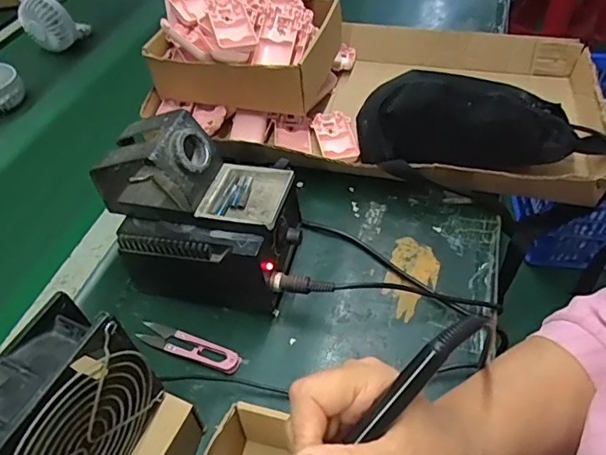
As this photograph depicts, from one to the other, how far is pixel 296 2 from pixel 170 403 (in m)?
0.52

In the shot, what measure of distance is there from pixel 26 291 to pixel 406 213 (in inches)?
24.53

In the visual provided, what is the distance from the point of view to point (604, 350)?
0.34 meters

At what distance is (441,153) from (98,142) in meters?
0.59

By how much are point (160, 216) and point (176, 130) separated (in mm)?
79

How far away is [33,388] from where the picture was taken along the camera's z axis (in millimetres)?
250

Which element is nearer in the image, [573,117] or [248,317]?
[248,317]

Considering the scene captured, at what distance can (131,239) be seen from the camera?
17.16 inches

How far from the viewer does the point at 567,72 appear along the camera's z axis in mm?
705

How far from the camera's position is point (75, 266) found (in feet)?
1.69

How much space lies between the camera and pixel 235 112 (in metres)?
0.65

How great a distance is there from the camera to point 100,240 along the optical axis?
1.760 feet

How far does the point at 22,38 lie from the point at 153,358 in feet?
2.24

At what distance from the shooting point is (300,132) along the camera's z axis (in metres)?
0.64

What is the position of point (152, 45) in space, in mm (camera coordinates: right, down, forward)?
(-190, -229, 618)

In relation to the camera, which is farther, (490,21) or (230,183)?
(490,21)

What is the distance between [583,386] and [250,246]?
0.854 ft

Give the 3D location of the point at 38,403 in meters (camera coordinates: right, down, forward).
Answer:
(-0.133, 0.089, 0.247)

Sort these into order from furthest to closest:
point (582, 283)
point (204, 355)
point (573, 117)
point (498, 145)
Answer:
point (573, 117) > point (582, 283) > point (498, 145) > point (204, 355)

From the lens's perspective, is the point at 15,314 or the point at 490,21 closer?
the point at 15,314

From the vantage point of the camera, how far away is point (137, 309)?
1.575 ft

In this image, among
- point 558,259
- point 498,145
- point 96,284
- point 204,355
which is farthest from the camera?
point 558,259

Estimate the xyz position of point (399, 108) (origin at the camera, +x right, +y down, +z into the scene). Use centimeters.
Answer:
(10.2, -12.6, 51.9)
